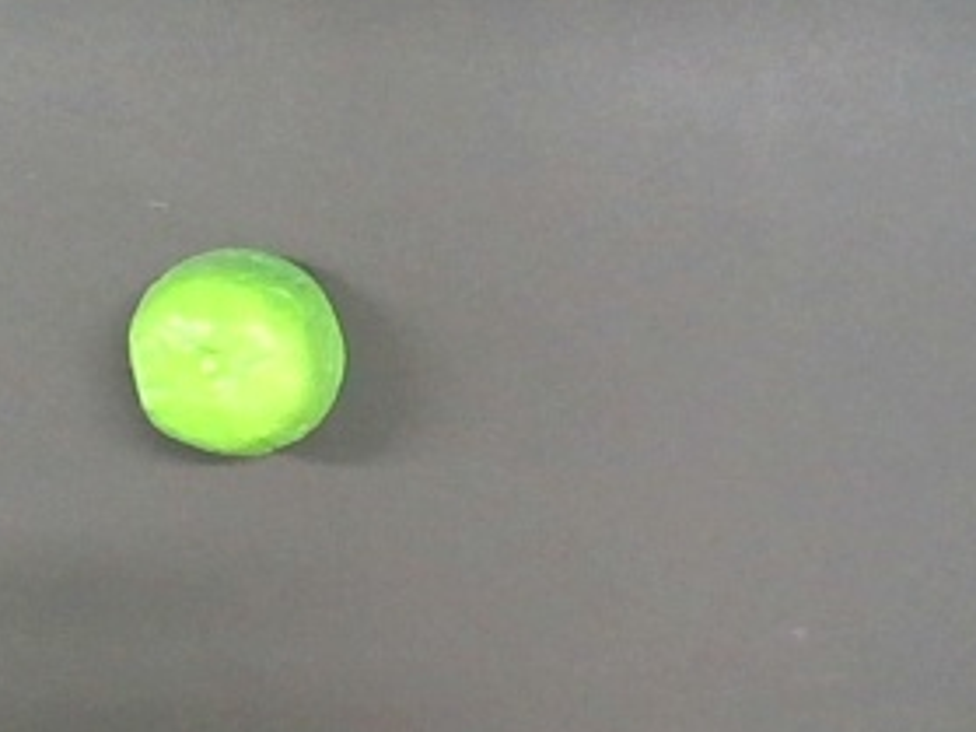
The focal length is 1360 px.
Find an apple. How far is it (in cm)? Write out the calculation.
Position in the image: (243, 351)
Edges: (127, 353), (348, 353)
Size in pixels = 348 - 127 = 221 px
Actual size: about 7.9 cm
Distance = focal length * actual size / size in pixels = 1360 * 7.9 / 221 = 48.6 cm
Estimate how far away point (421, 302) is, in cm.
52.8
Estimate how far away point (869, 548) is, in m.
0.550
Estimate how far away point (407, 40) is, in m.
0.508
